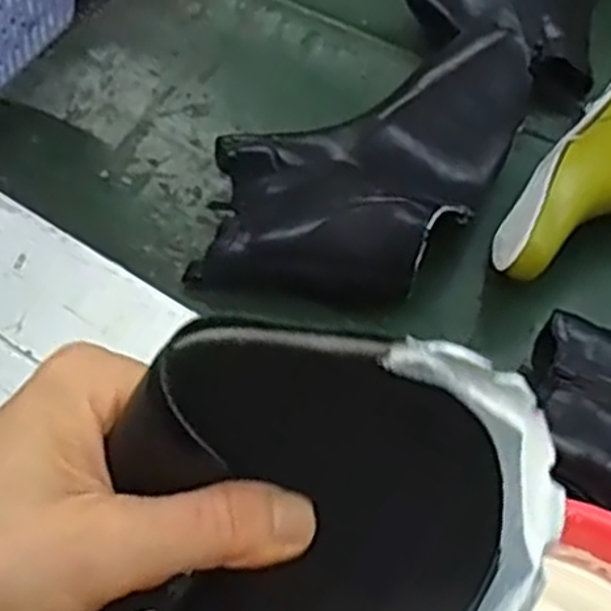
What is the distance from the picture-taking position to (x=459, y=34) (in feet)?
2.25

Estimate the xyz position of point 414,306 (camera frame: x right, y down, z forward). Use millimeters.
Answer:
(74, 1, 609)

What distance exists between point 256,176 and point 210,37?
190 mm

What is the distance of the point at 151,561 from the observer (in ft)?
0.78

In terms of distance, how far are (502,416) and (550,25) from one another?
21.36 inches

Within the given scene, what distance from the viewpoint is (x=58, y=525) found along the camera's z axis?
23.0cm

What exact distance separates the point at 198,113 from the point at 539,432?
1.719ft

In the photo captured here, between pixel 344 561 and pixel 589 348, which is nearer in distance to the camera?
pixel 344 561

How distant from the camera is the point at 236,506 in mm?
248

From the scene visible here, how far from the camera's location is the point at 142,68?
743mm

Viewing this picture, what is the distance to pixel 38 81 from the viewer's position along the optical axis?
0.74 metres

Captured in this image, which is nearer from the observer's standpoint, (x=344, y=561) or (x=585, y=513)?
(x=344, y=561)

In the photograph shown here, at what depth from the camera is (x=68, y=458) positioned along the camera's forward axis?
24.8cm

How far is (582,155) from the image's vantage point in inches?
23.62

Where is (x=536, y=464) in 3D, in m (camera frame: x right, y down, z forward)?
(0.065, 0.045, 0.251)

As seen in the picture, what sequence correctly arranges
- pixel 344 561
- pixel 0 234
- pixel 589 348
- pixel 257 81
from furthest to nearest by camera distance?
pixel 257 81, pixel 0 234, pixel 589 348, pixel 344 561

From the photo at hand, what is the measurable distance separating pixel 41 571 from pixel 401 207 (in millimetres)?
381

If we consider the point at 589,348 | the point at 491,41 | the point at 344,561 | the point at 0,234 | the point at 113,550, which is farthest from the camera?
the point at 491,41

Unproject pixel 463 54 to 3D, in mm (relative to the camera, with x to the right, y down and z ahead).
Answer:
(114, -178, 666)

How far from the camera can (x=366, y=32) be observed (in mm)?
771

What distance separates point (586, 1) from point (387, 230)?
334mm

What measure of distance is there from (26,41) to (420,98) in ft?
0.89
